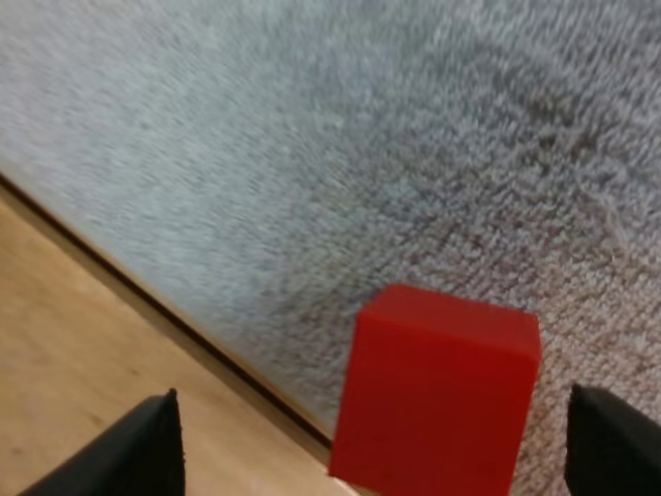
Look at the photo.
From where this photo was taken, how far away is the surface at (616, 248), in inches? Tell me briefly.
It's roughly 6.2 inches from the lens.
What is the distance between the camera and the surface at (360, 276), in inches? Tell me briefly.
I'd estimate 7.1 inches.
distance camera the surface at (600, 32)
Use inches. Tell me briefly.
6.0 inches.
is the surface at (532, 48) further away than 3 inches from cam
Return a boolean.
True
